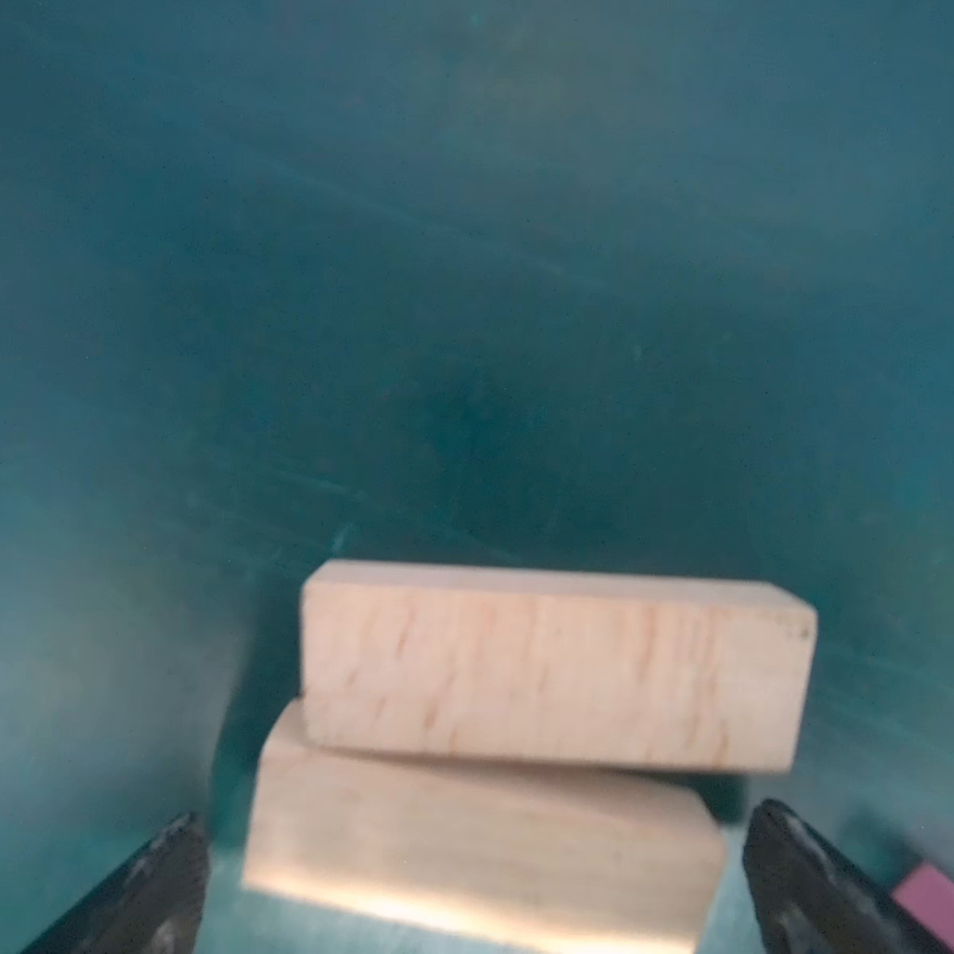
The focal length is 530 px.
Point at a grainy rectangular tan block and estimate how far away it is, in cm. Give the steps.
Position in the image: (447, 859)
Opposite edges: (255, 792), (715, 893)
Span in pixels = √((715 − 255)² + (893 − 792)²) = 471 px
Physical span ≈ 7.3 cm
Depth = focal length × physical span / span in pixels = 530 × 7.3 / 471 = 8.2 cm
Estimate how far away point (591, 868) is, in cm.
8.4
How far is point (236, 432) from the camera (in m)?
0.088
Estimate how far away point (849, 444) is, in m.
0.087
